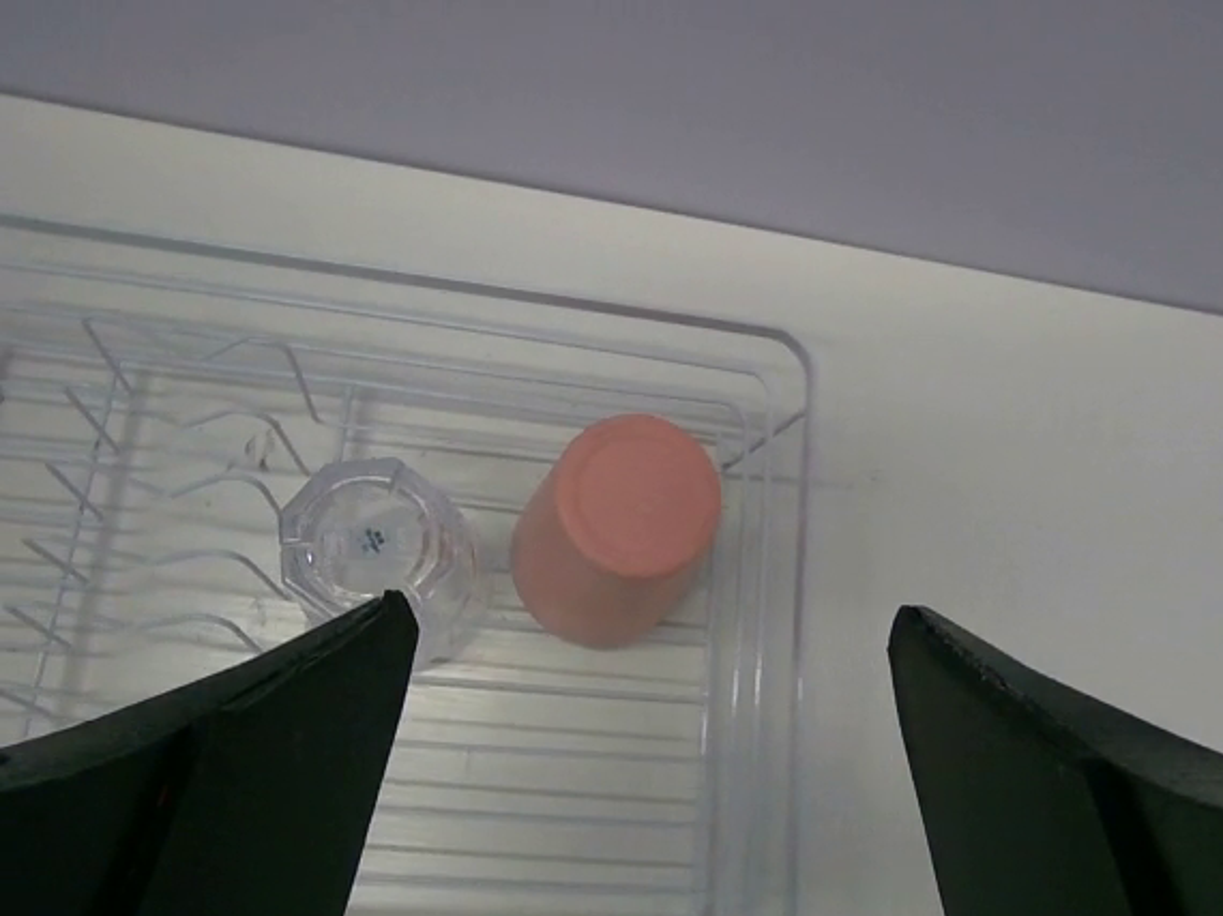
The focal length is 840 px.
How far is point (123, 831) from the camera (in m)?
0.074
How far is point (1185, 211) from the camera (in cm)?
45.3
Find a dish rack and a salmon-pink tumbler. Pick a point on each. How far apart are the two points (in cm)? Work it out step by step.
Dish rack: at (580, 863), depth ≈ 40.8 cm
Salmon-pink tumbler: at (616, 524), depth ≈ 29.3 cm
Gap in the image plane ≈ 16.8 cm
Depth gap = 40.8 - 29.3 = 11.5 cm
Straight-line distance = √(gap in the image plane² + depth gap²) = √(16.8² + 11.5²) = 20.4 cm
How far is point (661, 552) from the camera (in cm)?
29.5
